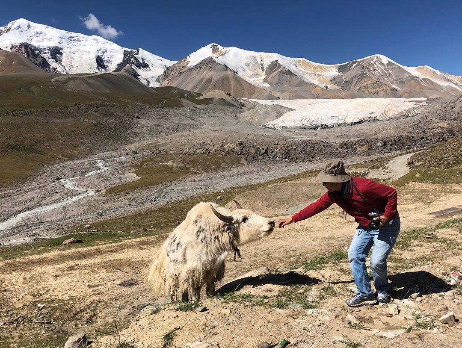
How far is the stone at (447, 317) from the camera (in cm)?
408.2
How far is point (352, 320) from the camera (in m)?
4.648
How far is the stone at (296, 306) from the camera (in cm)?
532.4
